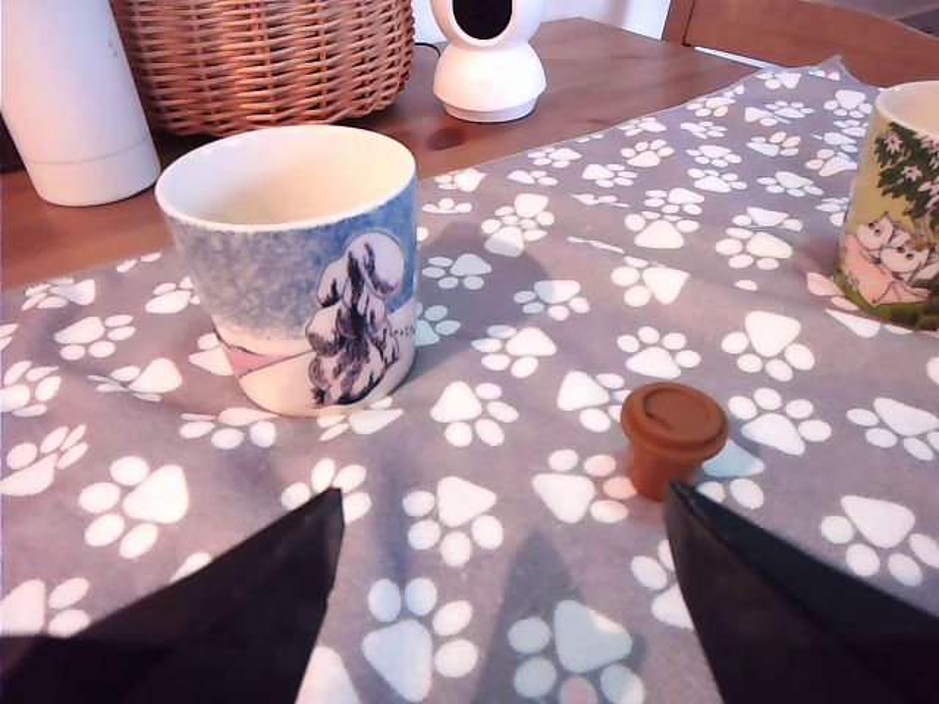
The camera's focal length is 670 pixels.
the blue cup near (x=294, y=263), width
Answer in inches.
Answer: 2.8 in.
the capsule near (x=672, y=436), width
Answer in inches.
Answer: 1.2 in.
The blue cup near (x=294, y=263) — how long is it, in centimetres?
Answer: 9.9 cm.
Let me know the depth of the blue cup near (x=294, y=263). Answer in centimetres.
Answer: 18.9 cm.
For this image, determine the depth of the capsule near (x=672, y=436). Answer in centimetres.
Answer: 18.5 cm.
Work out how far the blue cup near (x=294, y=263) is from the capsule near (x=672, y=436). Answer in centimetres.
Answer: 11.6 cm.
